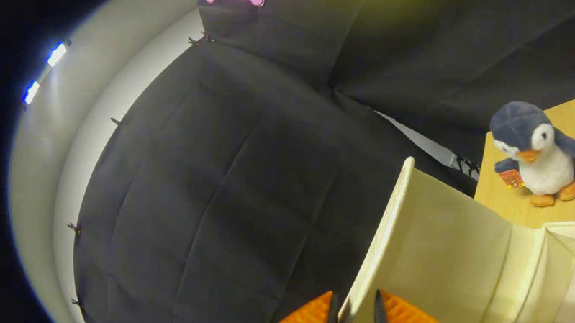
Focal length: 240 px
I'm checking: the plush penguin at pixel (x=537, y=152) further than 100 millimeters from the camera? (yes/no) yes
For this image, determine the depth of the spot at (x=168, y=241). approximately 763 millimeters
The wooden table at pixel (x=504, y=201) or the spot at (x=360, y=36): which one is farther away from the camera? the spot at (x=360, y=36)
